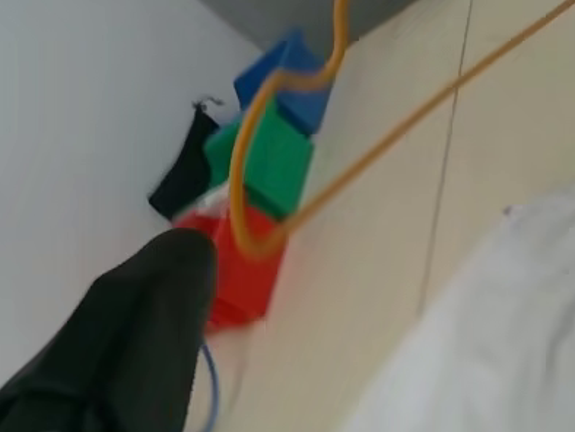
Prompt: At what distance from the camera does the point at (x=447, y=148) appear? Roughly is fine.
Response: 0.46 m.

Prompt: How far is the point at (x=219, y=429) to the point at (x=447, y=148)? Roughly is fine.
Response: Looks like 0.32 m.

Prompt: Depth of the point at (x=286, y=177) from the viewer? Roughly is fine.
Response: 0.64 m.

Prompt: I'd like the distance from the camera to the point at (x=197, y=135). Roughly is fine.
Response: The point at (x=197, y=135) sits about 0.80 m away.

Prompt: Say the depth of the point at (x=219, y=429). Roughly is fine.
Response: 0.52 m from the camera.

